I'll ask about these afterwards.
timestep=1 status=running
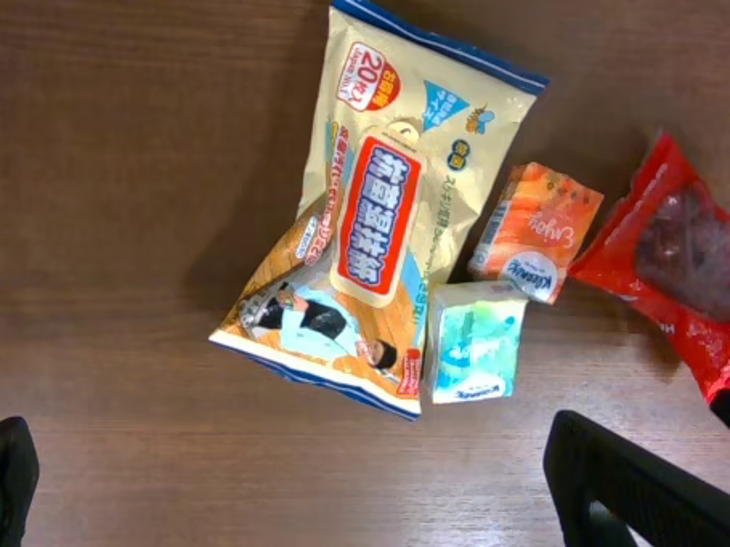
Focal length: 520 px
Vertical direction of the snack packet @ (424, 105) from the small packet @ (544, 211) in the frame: up
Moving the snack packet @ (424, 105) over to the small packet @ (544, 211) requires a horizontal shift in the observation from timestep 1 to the right.
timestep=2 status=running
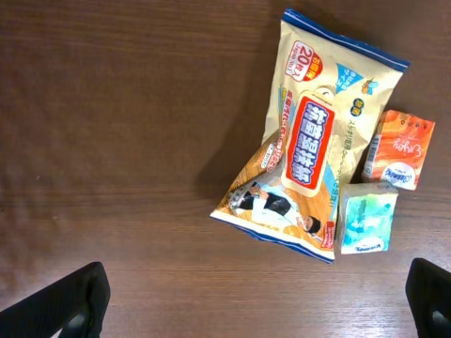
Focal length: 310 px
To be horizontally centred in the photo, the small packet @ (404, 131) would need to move left.
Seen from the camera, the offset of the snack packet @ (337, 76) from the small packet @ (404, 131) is 72 mm left, 53 mm up and 13 mm back.
